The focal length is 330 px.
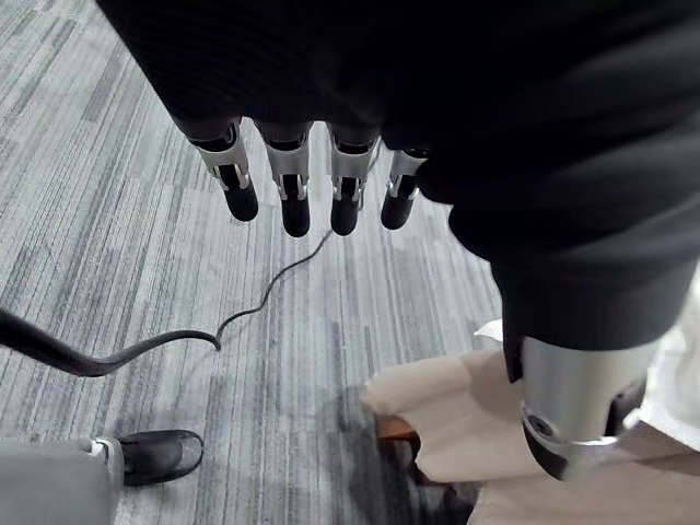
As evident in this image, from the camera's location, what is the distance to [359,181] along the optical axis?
6.00 inches

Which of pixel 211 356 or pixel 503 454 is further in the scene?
pixel 211 356

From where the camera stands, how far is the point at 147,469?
1.529 ft

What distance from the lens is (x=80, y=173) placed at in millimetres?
647

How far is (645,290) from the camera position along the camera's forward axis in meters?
0.049

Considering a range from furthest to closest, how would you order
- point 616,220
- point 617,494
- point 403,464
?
point 403,464 → point 617,494 → point 616,220

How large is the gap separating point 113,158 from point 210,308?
1.297 ft

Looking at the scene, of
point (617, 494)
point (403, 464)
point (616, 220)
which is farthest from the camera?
point (403, 464)

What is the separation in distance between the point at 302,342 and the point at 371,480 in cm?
27.1

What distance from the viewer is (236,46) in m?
0.058

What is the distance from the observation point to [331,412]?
60.7 centimetres

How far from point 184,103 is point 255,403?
22.77 inches

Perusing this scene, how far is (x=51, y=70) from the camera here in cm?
74.8

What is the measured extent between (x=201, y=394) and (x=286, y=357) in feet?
0.495

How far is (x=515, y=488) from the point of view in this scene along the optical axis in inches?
13.44

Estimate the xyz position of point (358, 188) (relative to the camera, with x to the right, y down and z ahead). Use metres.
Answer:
(0.000, -0.041, 0.158)

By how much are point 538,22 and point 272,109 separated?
0.054m

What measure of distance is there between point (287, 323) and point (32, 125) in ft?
2.171

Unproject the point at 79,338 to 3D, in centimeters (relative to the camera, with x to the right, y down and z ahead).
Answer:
(-43.7, 10.1, 51.8)

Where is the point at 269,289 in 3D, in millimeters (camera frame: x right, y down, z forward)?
(-180, 31, 675)

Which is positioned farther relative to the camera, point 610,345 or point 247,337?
point 247,337

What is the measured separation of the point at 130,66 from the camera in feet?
2.746

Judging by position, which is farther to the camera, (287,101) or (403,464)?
(403,464)
